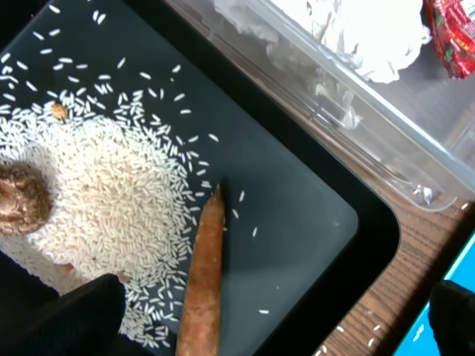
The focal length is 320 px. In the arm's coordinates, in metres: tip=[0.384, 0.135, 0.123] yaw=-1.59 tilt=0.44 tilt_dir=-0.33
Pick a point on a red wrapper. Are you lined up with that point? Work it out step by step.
Red wrapper: at (471, 28)
Going straight down, the gripper lands at: (249, 220)
Offset right in the picture ≈ 0.145 m
Offset up in the picture ≈ 0.131 m
Picture right, in the arm's axes = (cos(yaw), sin(yaw)) = (cos(-1.59), sin(-1.59)) = (-0.019, -1.000)
Picture up, in the arm's axes = (-sin(yaw), cos(yaw)) = (1.000, -0.019)
Move = offset right × picture right + offset up × picture up = 0.145 × (-0.019, -1.000) + 0.131 × (1.000, -0.019) = (0.128, -0.147) m
New position = tip + move = (0.384, 0.135) + (0.128, -0.147) = (0.512, -0.012) m
Distance to move = √(0.128² + (-0.147)²) = 0.195 m
Lined up (within 0.02 m)? 0.195 ≥ 0.02, so no
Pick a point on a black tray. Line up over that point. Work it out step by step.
Black tray: at (302, 270)
Going straight down, the gripper lands at: (249, 220)
Offset right in the picture ≈ 0.038 m
Offset up in the picture ≈ -0.036 m
Picture right, in the arm's axes = (cos(yaw), sin(yaw)) = (cos(-1.59), sin(-1.59)) = (-0.019, -1.000)
Picture up, in the arm's axes = (-sin(yaw), cos(yaw)) = (1.000, -0.019)
Move = offset right × picture right + offset up × picture up = 0.038 × (-0.019, -1.000) + (-0.036) × (1.000, -0.019) = (-0.037, -0.037) m
New position = tip + move = (0.384, 0.135) + (-0.037, -0.037) = (0.347, 0.098) m
Distance to move = √((-0.037)² + (-0.037)²) = 0.052 m
Lined up already (within 0.02 m)? 0.052 ≥ 0.02, so no
